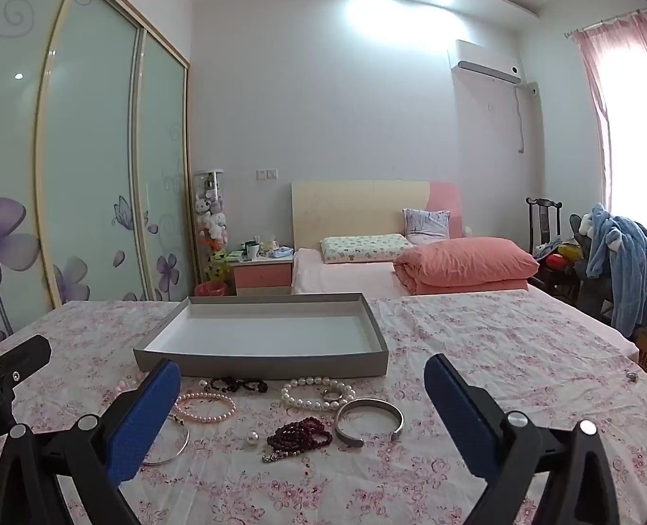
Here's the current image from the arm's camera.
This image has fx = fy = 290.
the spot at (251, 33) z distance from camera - 201 centimetres
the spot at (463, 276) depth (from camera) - 124 centimetres
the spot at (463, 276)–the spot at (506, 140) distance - 213 centimetres
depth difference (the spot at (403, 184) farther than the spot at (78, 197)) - 140 centimetres
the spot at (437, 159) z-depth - 239 centimetres
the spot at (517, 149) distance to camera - 240 centimetres
